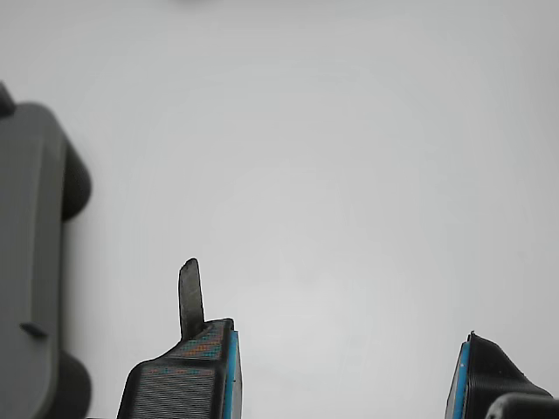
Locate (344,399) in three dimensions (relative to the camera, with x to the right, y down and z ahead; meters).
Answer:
(0.025, 0.081, 0.268)

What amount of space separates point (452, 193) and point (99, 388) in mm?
209

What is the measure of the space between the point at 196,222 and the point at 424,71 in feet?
0.531

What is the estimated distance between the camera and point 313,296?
0.291 m

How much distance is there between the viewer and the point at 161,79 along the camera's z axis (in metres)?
0.353

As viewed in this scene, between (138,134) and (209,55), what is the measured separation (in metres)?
0.068

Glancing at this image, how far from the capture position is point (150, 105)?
34.5cm

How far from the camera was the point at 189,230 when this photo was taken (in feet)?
1.014

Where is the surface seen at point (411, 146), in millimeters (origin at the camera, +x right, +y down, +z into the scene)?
(67, -42, 323)

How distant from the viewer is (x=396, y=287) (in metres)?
0.290

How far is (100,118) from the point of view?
344 millimetres

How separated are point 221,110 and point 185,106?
22mm

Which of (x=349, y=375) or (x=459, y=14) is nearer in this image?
(x=349, y=375)

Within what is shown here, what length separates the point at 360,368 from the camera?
27.4 cm

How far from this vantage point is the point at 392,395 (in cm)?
26.7

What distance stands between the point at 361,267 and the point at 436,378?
67mm

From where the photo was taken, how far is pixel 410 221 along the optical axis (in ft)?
0.998

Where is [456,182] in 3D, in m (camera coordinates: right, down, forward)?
(0.089, -0.022, 0.312)

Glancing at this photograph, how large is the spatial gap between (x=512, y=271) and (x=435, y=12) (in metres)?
0.183
